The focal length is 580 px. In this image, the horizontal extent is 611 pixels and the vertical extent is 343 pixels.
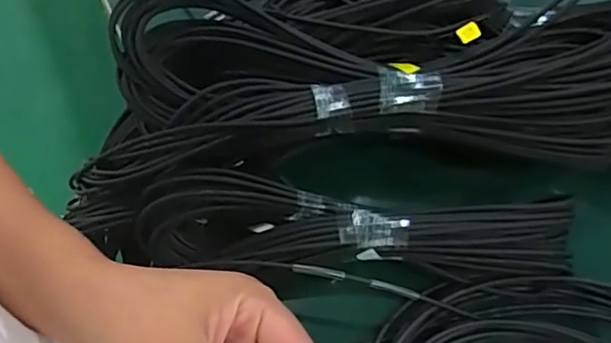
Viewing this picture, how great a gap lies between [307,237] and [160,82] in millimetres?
221

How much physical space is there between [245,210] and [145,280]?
1.039ft

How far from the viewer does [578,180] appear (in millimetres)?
700

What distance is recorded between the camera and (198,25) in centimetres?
62.2

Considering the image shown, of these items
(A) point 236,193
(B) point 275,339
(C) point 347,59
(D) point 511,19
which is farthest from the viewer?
(D) point 511,19

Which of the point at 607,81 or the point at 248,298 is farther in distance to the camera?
the point at 607,81

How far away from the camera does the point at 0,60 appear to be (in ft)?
6.205

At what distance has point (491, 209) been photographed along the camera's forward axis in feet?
1.954

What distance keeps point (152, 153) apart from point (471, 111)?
335mm

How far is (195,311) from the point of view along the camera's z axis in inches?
9.91

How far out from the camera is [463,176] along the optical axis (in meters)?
0.725

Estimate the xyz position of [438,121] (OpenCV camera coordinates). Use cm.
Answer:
(13.9, -5.1, 64.2)

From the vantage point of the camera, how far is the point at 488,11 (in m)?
0.685

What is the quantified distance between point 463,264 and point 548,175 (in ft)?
0.579

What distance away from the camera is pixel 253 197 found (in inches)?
22.89

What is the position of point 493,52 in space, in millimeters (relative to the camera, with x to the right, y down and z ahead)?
(203, -128, 680)

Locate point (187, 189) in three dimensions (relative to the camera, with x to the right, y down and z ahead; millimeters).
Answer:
(-120, 18, 571)

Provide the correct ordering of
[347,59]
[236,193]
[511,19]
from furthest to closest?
1. [511,19]
2. [347,59]
3. [236,193]

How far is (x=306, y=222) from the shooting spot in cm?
60.2

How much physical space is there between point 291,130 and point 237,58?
0.101m

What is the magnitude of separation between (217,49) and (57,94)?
4.720 ft

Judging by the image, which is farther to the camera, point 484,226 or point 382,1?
point 382,1

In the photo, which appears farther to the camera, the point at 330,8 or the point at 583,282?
the point at 330,8
